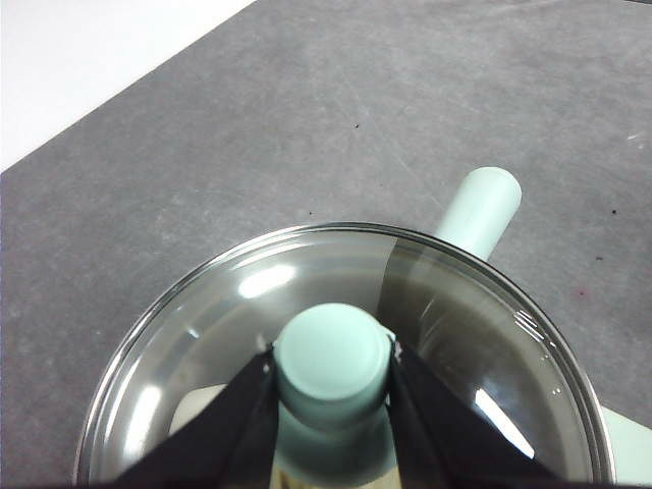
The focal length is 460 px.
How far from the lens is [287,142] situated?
46.3cm

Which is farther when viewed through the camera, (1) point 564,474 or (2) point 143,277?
(2) point 143,277

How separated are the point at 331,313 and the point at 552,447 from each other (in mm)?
89

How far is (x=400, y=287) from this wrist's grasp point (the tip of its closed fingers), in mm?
71

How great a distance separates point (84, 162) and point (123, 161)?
0.138ft

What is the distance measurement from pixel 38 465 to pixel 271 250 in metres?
0.23

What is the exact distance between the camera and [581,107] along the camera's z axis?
45.7cm

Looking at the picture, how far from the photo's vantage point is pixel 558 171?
0.41m

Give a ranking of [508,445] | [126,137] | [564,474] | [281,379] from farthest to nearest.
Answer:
[126,137]
[564,474]
[281,379]
[508,445]

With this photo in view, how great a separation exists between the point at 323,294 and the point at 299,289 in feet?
0.03

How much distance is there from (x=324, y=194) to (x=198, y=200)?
0.377 feet

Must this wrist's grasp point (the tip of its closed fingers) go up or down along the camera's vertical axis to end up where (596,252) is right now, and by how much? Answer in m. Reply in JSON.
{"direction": "up", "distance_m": 0.024}

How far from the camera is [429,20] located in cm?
59.3

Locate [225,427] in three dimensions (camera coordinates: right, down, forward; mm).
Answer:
(-19, 32, 81)

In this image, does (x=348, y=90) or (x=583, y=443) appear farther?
(x=348, y=90)

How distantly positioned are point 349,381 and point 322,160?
357mm

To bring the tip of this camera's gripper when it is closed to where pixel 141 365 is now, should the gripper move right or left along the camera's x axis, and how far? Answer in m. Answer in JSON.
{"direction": "left", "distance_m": 0.068}

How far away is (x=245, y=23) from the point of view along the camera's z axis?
62.8cm

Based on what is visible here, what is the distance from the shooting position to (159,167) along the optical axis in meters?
0.45

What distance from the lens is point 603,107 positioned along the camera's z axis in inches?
17.89

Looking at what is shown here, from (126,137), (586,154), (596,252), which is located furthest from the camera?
(126,137)

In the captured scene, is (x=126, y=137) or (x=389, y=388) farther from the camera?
(x=126, y=137)

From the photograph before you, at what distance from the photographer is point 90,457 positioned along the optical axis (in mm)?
142

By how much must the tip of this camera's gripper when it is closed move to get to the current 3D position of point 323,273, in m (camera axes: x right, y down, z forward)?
(-0.005, -0.018, 0.069)

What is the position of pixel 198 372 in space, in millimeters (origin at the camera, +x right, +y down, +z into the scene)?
(-51, 48, 175)

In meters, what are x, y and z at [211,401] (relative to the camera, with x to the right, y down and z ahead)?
(-0.023, 0.030, 0.089)

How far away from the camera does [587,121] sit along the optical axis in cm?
44.3
